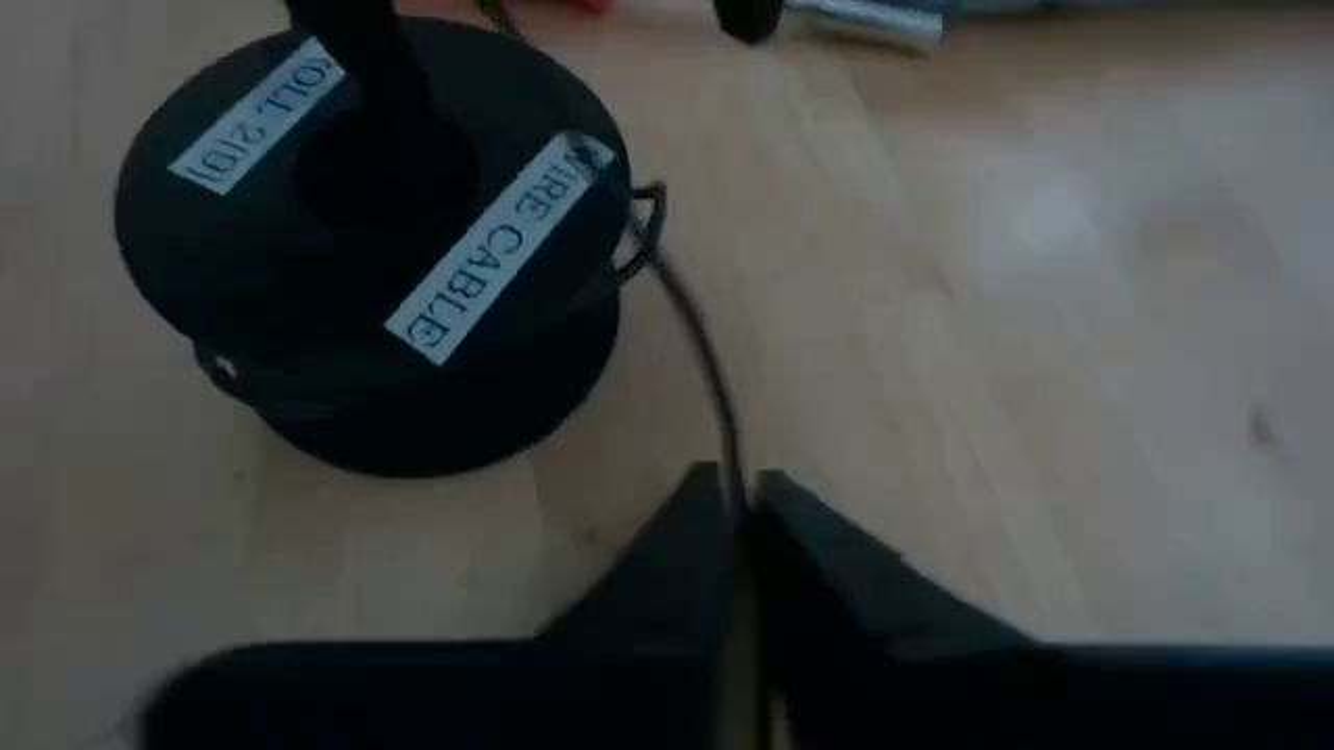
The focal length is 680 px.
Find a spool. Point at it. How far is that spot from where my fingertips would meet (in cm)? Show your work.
Where the fingertips would meet: pixel (735, 493), depth ~ 10.9 cm
Spool: pixel (276, 263), depth ~ 8.3 cm
Forward = object depth - fingertip depth = 8.3 - 10.9 = -2.6 cm
Right of the fingertips ~ -5.9 cm
Down from the fingertips ~ -3.3 cm
Total distance = sqrt(forward**2 + right**2 + down**2) = sqrt((-2.6)**2 + (-5.9)**2 + (-3.3)**2) = 7.2 cm
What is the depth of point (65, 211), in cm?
11.8
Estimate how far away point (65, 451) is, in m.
0.100
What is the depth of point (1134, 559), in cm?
11.1
